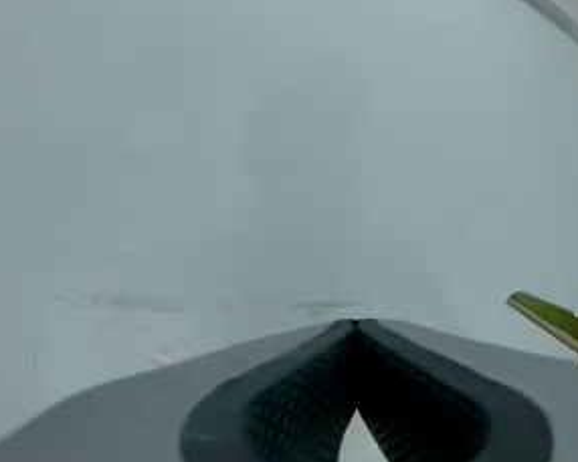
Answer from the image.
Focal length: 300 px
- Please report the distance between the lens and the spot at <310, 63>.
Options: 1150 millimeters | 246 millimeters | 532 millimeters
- 532 millimeters
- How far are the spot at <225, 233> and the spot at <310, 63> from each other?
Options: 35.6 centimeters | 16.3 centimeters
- 35.6 centimeters
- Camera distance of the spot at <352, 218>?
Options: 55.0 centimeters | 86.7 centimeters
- 55.0 centimeters
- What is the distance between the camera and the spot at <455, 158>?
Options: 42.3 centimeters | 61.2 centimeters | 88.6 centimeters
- 61.2 centimeters
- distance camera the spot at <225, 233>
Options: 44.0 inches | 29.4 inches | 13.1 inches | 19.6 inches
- 19.6 inches
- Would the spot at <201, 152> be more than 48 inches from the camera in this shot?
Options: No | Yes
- No
